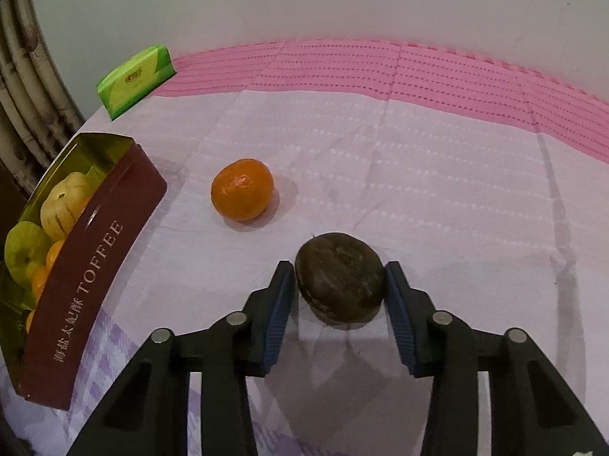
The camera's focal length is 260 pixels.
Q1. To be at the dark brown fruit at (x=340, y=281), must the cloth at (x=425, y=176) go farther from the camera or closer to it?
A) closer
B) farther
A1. A

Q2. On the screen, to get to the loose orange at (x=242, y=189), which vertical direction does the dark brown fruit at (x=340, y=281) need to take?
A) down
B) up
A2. B

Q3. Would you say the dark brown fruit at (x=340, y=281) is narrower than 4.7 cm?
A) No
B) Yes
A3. B

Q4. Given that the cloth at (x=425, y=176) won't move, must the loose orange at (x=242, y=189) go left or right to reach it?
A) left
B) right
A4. B

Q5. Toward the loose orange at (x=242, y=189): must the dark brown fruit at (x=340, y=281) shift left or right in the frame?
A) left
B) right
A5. A

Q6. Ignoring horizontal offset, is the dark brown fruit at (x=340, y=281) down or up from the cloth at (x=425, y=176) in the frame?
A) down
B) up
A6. A

